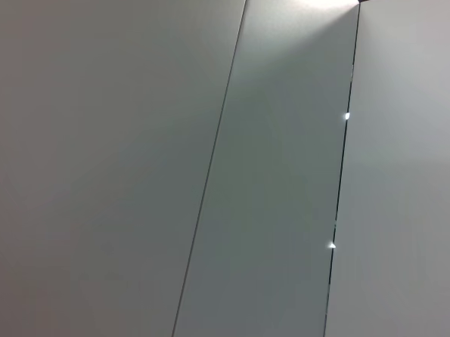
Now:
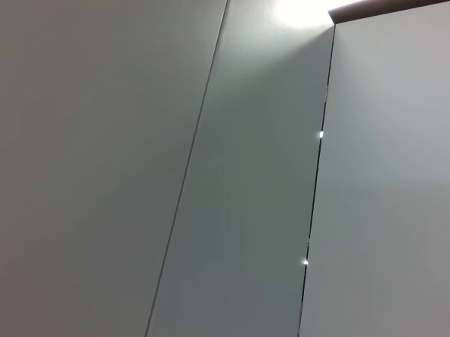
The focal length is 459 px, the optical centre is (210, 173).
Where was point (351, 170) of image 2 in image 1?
[377, 150]
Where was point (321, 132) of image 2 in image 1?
[347, 114]
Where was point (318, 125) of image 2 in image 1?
[343, 107]
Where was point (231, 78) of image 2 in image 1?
[254, 60]
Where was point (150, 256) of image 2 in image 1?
[180, 235]
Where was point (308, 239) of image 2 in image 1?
[335, 222]
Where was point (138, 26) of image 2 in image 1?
[163, 12]
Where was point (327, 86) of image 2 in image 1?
[352, 66]
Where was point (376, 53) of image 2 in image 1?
[402, 30]
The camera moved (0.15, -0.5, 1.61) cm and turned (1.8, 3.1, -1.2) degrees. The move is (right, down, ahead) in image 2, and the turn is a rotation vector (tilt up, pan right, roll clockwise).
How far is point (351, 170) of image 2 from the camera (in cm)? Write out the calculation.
Same point in image 1: (377, 150)
Lens distortion: small
With the camera's turn undone = (377, 150) rotated by (-1.8, -3.1, 1.2) degrees = (350, 168)
Shift in y = 168 - 170 = -2 px, too small to triangulate
Depth ≈ 97.2 cm
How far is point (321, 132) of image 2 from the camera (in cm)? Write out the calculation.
Same point in image 1: (347, 114)
Lens distortion: small
With the camera's turn undone = (347, 114) rotated by (-1.8, -3.1, 1.2) degrees = (321, 132)
Shift in x = 321 - 321 = 0 px, too small to triangulate
Depth ≈ 104.8 cm
